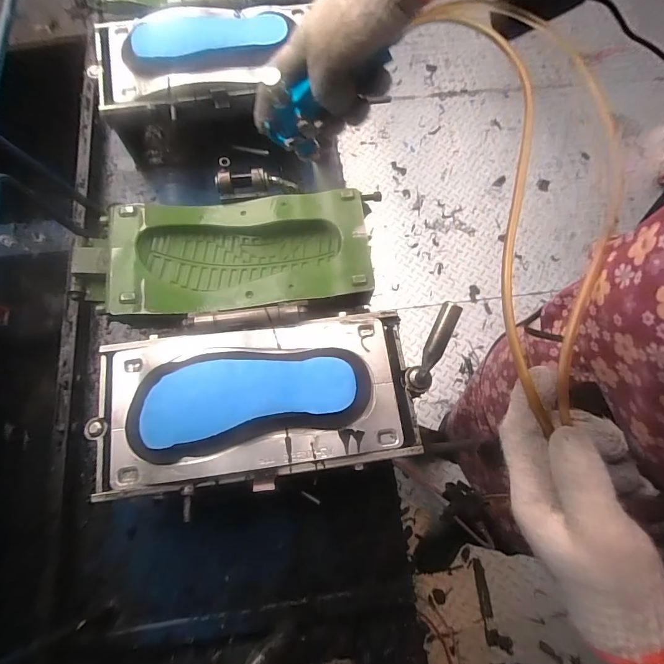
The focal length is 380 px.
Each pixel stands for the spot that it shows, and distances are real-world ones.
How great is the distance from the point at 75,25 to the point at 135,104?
90.5cm

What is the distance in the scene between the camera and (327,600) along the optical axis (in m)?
0.528

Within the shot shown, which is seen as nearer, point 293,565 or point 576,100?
point 293,565

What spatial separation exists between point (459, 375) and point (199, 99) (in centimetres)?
114.6

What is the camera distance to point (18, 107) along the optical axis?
120.6cm

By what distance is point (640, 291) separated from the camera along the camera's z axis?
203 millimetres

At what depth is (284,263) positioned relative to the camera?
1.884ft

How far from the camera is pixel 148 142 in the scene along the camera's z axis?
83.3 cm

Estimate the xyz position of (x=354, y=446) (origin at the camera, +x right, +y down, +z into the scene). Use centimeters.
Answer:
(2.6, 13.7, 45.7)

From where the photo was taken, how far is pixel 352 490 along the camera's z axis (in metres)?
0.624

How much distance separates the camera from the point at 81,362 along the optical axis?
63.7 cm

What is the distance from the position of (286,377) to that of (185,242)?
0.288 meters

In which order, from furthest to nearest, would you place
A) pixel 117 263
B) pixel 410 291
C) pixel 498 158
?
pixel 498 158 > pixel 410 291 > pixel 117 263

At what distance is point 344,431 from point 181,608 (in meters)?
0.343

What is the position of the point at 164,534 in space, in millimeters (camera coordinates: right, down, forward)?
(-250, 303, 568)

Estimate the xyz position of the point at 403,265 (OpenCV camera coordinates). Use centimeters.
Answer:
(28.2, -26.5, 150.4)

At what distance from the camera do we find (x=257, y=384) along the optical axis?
452 mm

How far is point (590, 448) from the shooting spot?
223 millimetres

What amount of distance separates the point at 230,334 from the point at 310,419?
0.151 meters

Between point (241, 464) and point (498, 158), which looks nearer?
point (241, 464)

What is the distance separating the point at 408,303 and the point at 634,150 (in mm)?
1330

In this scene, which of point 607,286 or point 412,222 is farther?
point 412,222

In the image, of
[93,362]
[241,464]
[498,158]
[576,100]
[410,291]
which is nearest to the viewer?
[241,464]
